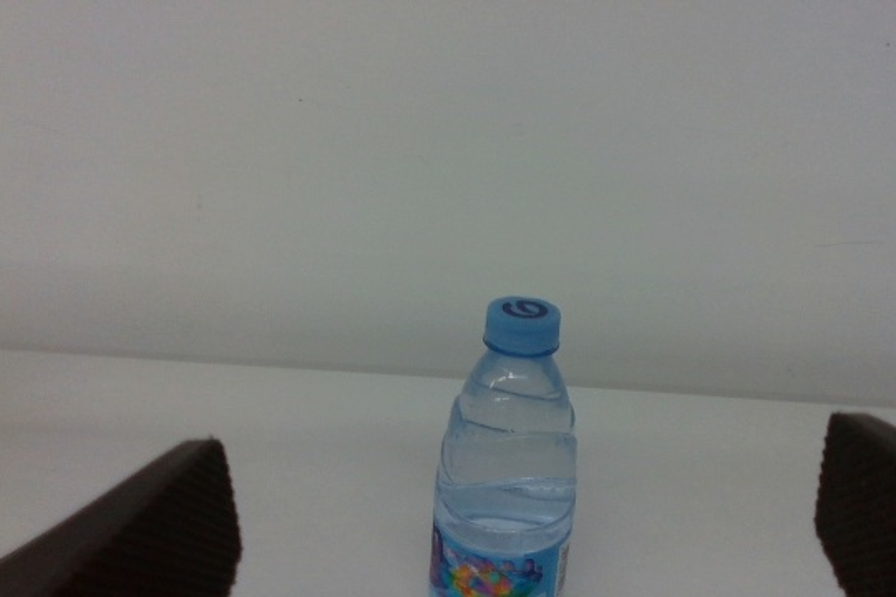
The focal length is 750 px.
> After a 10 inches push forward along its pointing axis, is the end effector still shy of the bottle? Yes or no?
No.
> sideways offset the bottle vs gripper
Best guess: 0.1 inches left.
